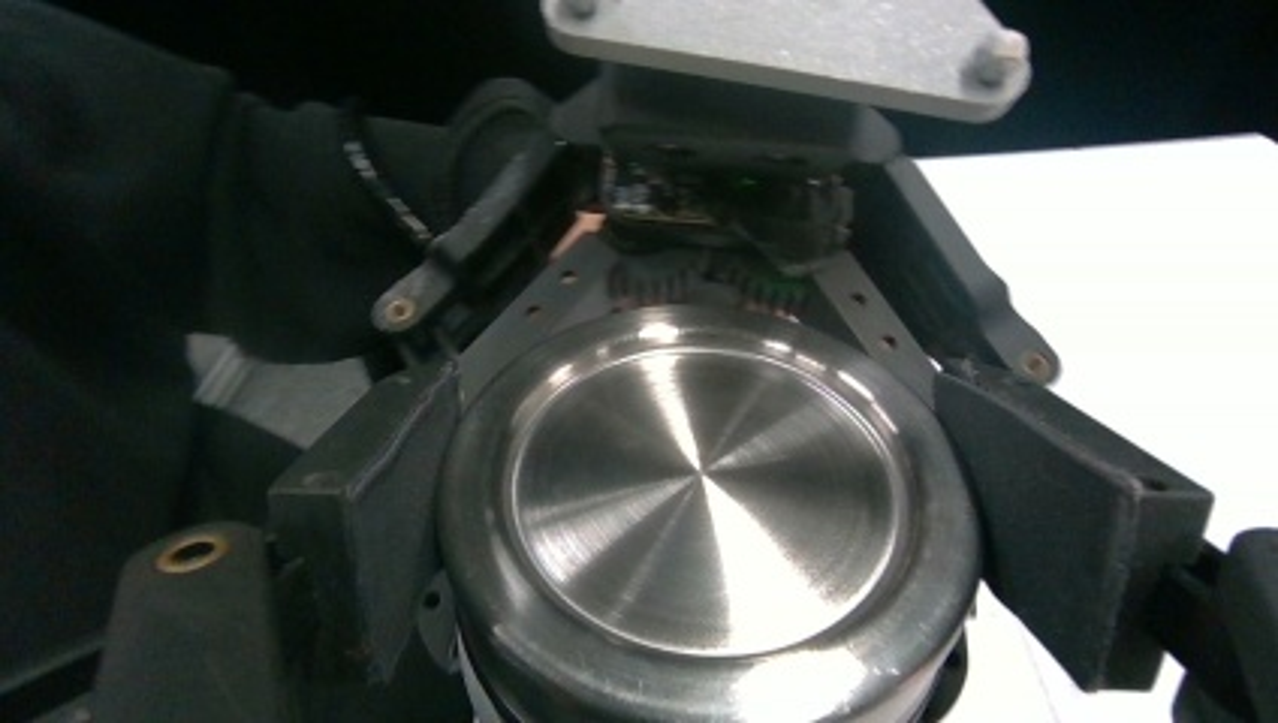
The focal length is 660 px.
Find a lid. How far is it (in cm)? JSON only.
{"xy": [700, 498], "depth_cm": 7.9}
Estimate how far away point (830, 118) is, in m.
0.104
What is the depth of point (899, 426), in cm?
8.5
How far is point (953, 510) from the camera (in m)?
0.079
